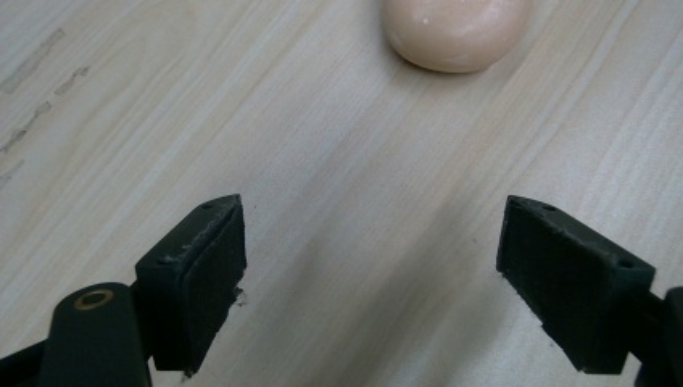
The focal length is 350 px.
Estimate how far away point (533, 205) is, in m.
0.087
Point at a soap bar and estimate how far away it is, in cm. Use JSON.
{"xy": [455, 31], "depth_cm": 12.1}
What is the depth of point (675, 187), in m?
0.123
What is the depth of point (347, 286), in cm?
12.7
